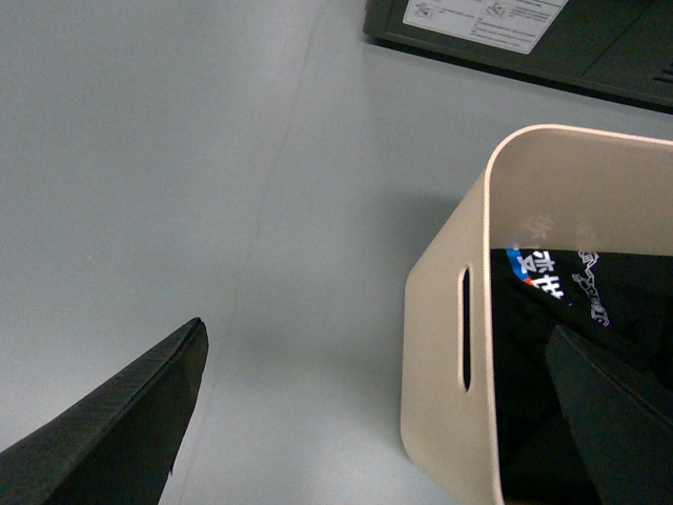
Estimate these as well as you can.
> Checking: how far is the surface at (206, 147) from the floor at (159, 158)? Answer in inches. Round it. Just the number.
2
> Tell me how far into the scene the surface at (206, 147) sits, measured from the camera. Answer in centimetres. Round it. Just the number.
50
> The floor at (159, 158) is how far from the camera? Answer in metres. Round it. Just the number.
0.49
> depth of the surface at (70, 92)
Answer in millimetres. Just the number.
508
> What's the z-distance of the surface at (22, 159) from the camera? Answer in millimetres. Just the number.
472
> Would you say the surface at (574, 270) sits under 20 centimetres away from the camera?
no
